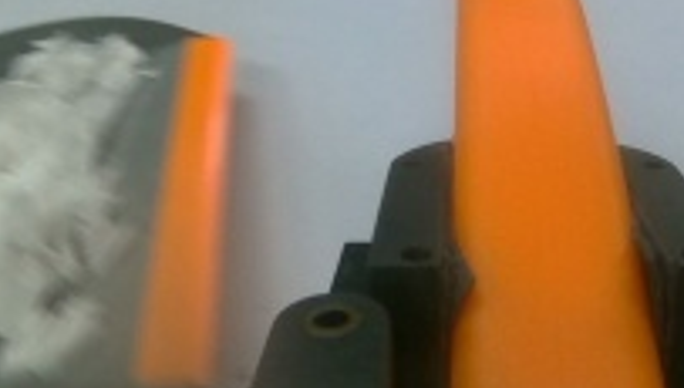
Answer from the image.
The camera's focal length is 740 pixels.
| camera depth of the orange brush handle at pixel column 544, row 264 | 8.4cm |
| camera range to the spot at column 345, row 382 | 6.4cm |
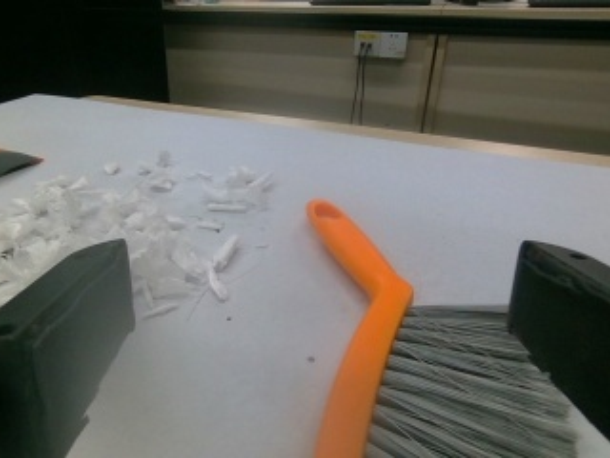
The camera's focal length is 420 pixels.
| camera depth of the brush at pixel column 374, row 315 | 18.8cm |
| camera range to the spot at column 523, row 121 | 136.7cm |
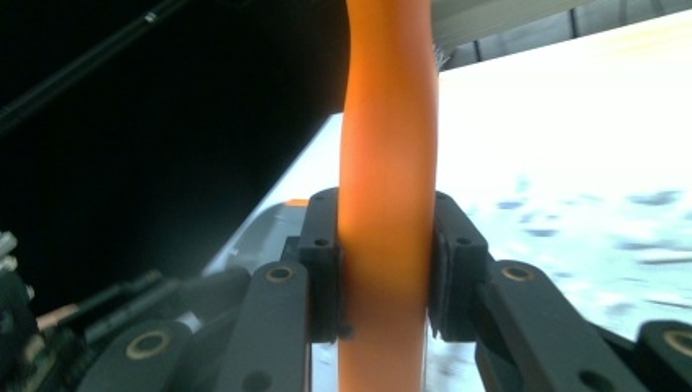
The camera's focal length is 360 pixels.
| camera depth of the spot at column 488, row 79 | 44.6cm |
| camera range to the spot at column 415, row 167 | 7.9cm |
